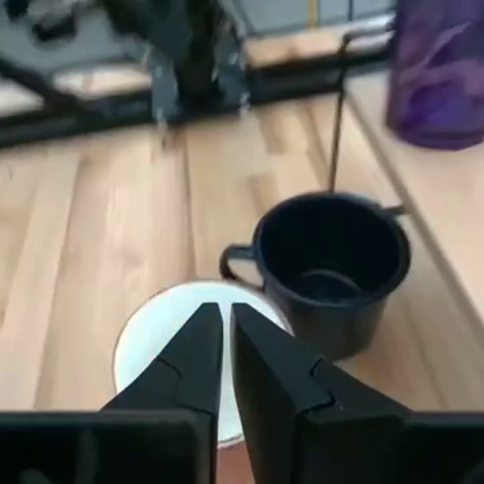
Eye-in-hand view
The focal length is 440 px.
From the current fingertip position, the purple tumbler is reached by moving 12.2 cm right, 7.4 cm up and 13.1 cm forward.
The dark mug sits 27.3 cm from the gripper's fingertips.
